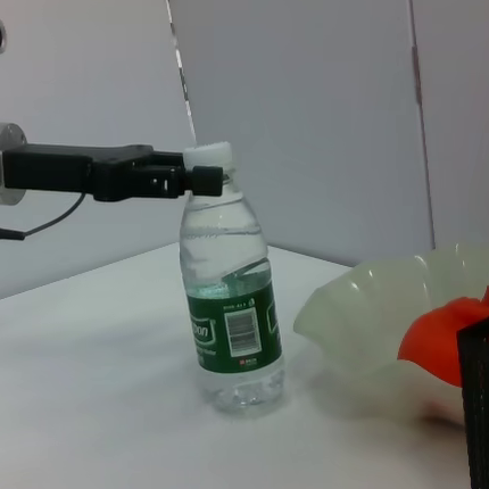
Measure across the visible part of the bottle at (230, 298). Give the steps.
Physical size ≈ 18.1 cm
Edge pixels: (205, 146), (248, 406)
Apparent size = √((248 - 205)² + (406 - 146)²) = 264 px
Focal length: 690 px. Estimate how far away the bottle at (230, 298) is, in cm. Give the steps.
Distance = focal length · physical size / apparent size = 690 · 18.1 / 264 = 47.3 cm
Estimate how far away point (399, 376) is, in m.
0.388
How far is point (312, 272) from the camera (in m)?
0.731
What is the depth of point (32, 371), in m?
0.619
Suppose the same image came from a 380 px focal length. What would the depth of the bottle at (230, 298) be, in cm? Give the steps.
Distance = focal length · physical size / apparent size = 380 · 18.1 / 264 = 26.1 cm
